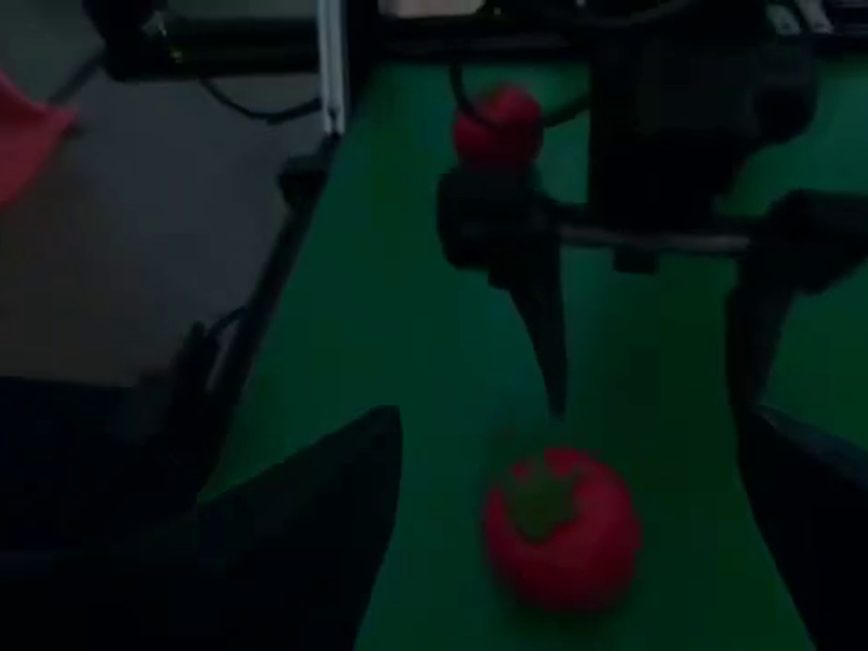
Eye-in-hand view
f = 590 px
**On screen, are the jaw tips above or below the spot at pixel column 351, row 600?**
above

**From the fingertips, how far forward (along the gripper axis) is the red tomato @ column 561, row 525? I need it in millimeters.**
~100 millimeters

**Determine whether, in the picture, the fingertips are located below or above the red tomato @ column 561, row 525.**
above

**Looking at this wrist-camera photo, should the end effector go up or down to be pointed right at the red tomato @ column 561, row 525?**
down

